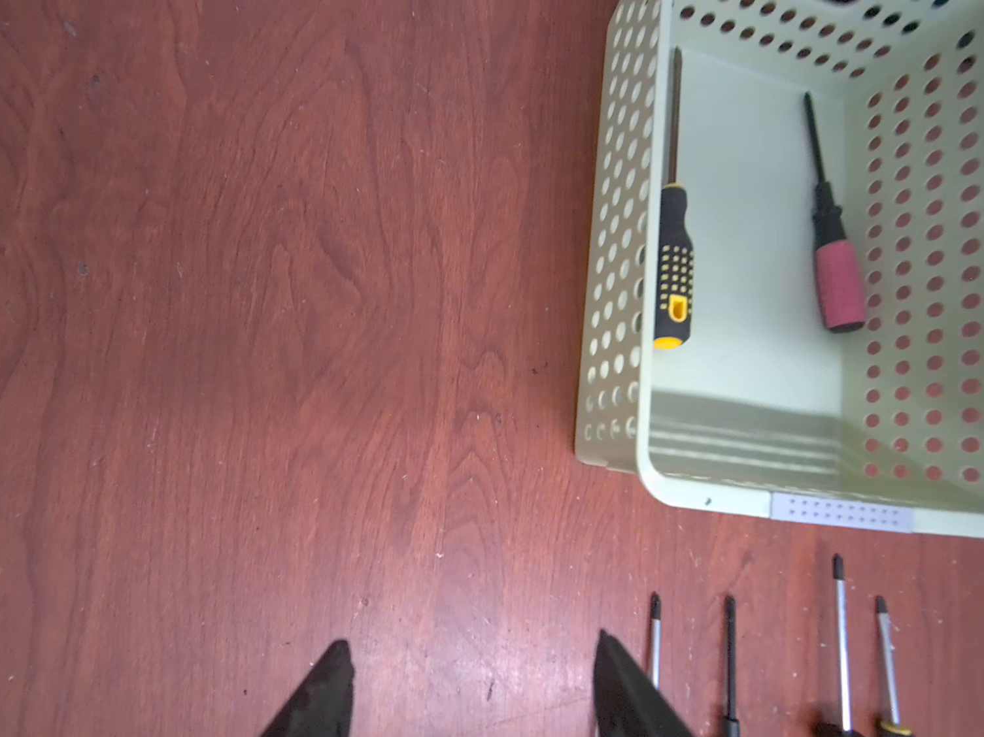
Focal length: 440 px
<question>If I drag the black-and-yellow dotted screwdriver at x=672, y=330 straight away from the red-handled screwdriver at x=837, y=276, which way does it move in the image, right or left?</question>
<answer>left</answer>
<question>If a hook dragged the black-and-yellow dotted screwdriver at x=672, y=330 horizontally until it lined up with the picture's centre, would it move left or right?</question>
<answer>left</answer>
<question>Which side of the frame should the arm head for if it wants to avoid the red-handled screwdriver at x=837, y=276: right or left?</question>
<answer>left</answer>
